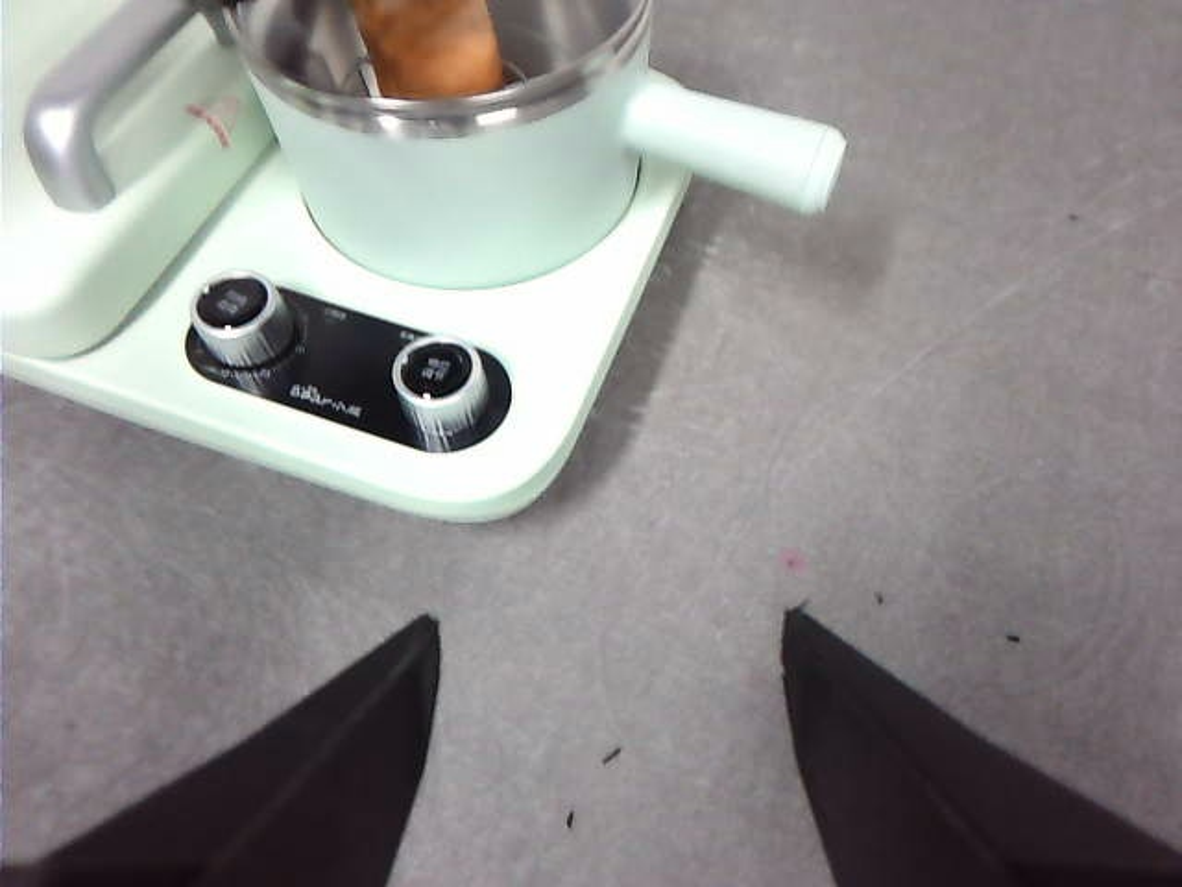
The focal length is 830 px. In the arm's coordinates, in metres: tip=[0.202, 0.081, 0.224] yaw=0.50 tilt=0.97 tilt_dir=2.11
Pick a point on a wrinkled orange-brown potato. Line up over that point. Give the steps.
Wrinkled orange-brown potato: at (429, 41)
Spot straight below the gripper: (637, 855)
Error right in the picture ≈ -0.070 m
Error up in the picture ≈ 0.250 m
Picture right, in the arm's axes = (cos(yaw), sin(yaw)) = (cos(0.50), sin(0.50)) = (0.878, 0.479)
Picture up, in the arm's axes = (-sin(yaw), cos(yaw)) = (-0.479, 0.878)
Move = error right * picture right + error up * picture up = -0.070 * (0.878, 0.479) + 0.250 * (-0.479, 0.878) = (-0.181, 0.186) m
New position = tip + move = (0.202, 0.081) + (-0.181, 0.186) = (0.021, 0.267) m
Distance to move = sqrt((-0.181)^2 + 0.186^2) = 0.260 m
Already lined up (within 0.02 m)? 0.260 >= 0.02, so no
